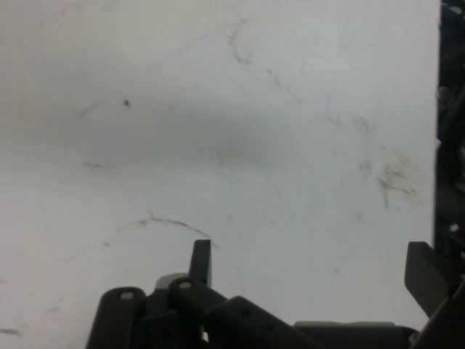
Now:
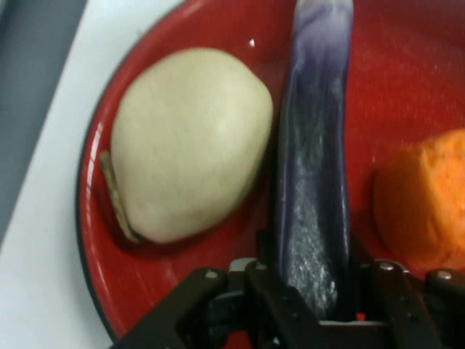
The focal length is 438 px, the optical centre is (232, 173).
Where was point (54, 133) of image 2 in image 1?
out of view
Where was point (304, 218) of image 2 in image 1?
out of view
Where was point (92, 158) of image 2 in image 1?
out of view
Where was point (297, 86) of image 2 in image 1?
out of view
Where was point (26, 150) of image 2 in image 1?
out of view
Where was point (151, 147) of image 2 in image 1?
out of view
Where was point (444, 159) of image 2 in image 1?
out of view
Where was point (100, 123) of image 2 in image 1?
out of view
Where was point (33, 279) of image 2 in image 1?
out of view
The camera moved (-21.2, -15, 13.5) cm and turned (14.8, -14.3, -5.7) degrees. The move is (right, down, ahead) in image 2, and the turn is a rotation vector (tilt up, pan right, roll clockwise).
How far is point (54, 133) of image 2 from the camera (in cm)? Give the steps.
In image 1: out of view, so can't triangulate
Estimated depth ~ 26.0 cm
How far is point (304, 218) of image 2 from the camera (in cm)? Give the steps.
In image 1: out of view, so can't triangulate
Estimated depth ~ 16.0 cm
